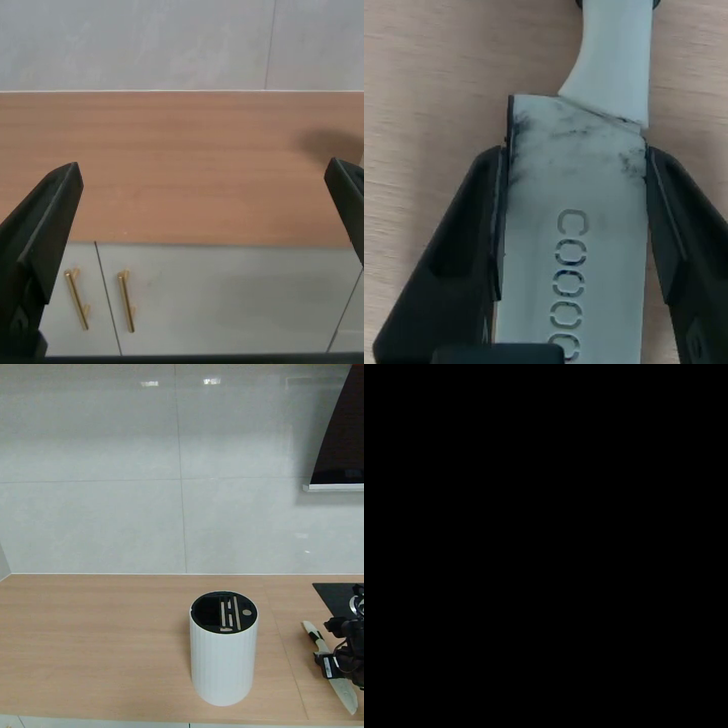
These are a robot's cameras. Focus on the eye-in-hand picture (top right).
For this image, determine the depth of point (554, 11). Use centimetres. 15.2 centimetres
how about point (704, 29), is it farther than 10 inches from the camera no
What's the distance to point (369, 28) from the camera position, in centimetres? 15.1 centimetres
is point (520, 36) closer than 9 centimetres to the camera no
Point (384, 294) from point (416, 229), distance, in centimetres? 2.5 centimetres
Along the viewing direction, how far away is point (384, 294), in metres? 0.135 metres
